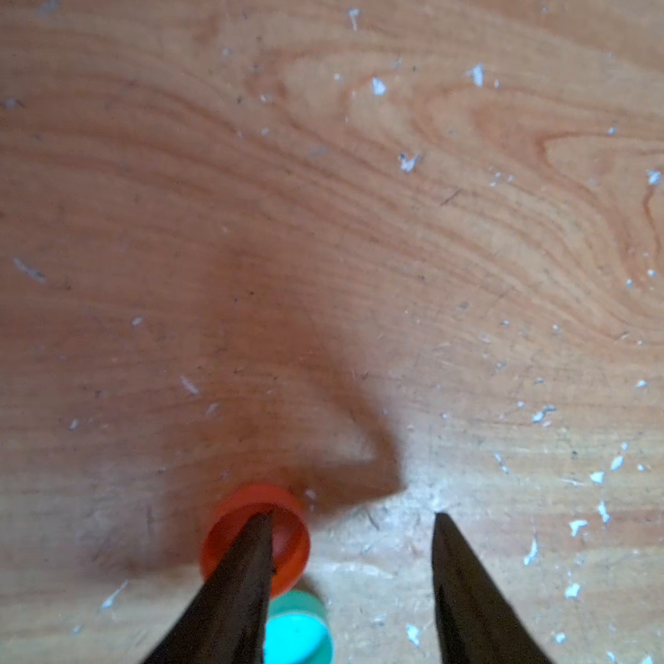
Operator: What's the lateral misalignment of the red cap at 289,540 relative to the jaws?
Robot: 15 mm left
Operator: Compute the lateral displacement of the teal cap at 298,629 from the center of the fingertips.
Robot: 13 mm left
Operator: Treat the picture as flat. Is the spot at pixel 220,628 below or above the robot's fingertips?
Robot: Below
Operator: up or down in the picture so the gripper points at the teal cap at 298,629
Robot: Down
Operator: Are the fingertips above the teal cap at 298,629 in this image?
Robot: Yes
